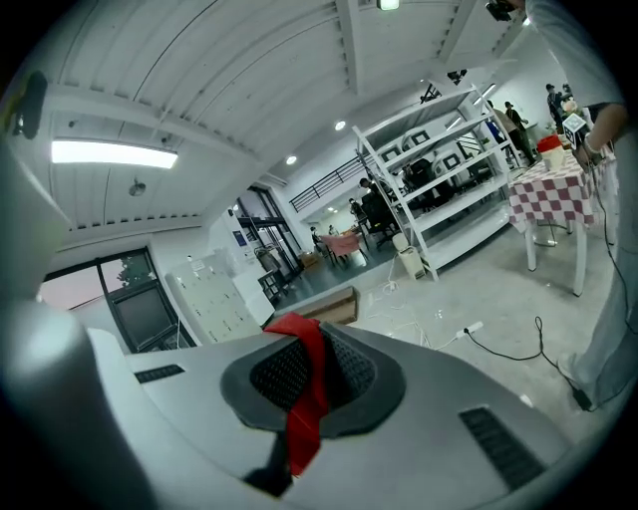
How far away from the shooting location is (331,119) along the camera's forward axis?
1802mm

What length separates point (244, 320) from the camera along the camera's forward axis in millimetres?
2178

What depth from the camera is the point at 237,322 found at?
205.2 cm

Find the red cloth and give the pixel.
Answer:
(307, 389)

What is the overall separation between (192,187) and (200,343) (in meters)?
2.403

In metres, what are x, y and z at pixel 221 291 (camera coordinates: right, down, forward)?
(-1.576, 0.648, 2.082)

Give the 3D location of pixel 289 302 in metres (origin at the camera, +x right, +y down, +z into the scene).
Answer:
(-0.630, 1.030, 2.856)

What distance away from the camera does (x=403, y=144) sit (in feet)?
4.689

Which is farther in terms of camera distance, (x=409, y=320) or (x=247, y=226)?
(x=247, y=226)

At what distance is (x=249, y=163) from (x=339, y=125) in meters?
4.714

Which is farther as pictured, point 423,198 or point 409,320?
point 423,198

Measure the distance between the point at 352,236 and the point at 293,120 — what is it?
221.5 centimetres

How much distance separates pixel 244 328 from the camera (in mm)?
2100

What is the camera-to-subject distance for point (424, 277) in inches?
64.71

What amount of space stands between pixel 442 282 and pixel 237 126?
2994 mm

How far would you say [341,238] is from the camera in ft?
9.478

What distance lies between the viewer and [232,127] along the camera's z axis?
1362 mm

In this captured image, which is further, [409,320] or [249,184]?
[249,184]
